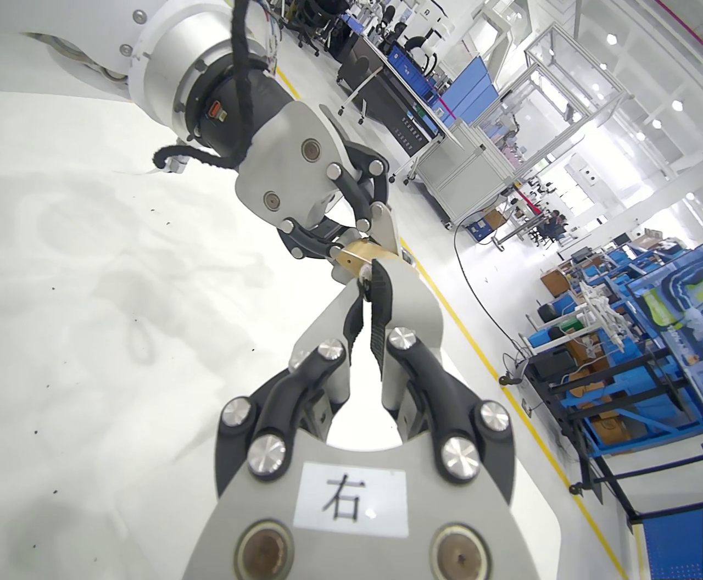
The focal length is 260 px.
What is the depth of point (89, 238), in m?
0.242
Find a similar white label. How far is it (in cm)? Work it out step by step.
Location: (364, 514)
Endpoints: (298, 495), (407, 505)
Apparent size = sqrt((407 - 298)^2 + (505 - 495)^2) = 109 px
True size: about 2.4 cm
Distance = focal length * true size / apparent size = 260 * 2.4 / 109 = 5.7 cm
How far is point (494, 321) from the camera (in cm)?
269.2
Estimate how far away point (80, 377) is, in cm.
18.9
